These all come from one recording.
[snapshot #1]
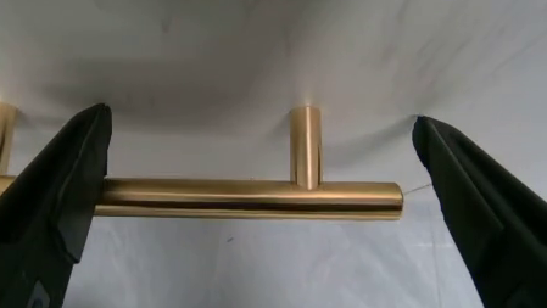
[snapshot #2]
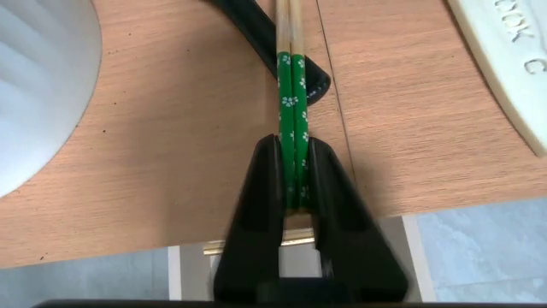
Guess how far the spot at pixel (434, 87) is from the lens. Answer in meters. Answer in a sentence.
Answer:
The distance between the lens and the spot at pixel (434, 87) is 0.160m.
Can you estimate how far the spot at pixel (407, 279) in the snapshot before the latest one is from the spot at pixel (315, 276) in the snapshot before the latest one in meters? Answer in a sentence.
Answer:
The direct distance between the spot at pixel (315, 276) in the snapshot before the latest one and the spot at pixel (407, 279) in the snapshot before the latest one works out to 0.113m.
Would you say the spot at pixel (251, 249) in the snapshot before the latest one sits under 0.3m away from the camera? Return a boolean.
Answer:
False
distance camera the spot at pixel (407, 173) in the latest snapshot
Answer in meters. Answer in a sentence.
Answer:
The camera is separated from the spot at pixel (407, 173) in the latest snapshot by 0.149m.
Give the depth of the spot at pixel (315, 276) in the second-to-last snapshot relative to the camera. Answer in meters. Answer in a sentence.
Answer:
Along the camera's viewing axis, the spot at pixel (315, 276) in the second-to-last snapshot is 0.504m out.
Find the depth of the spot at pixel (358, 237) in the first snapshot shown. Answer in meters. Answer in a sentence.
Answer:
The distance between the camera and the spot at pixel (358, 237) in the first snapshot shown comes out to 0.515m.
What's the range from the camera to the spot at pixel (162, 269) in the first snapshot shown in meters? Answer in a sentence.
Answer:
The range from the camera to the spot at pixel (162, 269) in the first snapshot shown is 0.491m.
